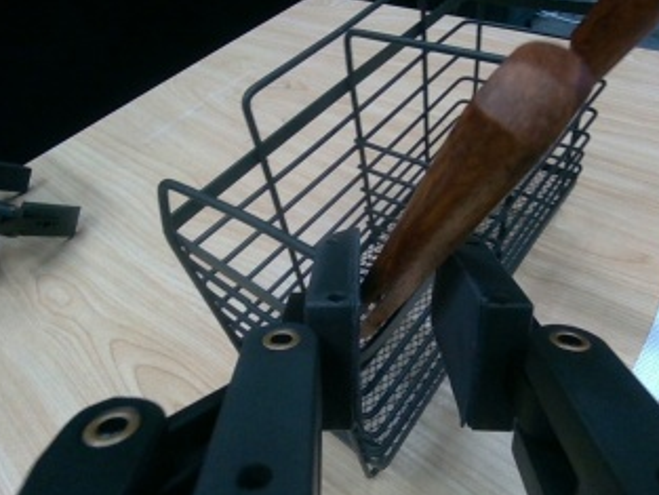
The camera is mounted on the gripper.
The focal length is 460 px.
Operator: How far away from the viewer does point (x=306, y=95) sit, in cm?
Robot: 44.3 centimetres.
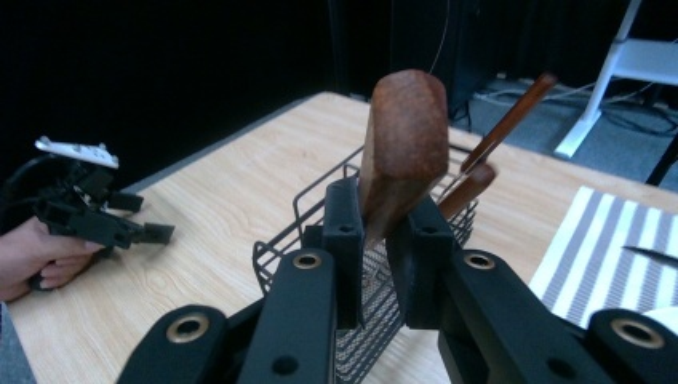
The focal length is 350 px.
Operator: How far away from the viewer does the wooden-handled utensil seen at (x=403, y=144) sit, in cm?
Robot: 6.0 centimetres.
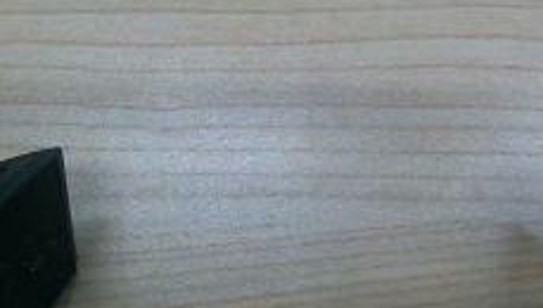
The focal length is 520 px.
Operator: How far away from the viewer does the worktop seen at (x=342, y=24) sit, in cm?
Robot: 12.3 centimetres.
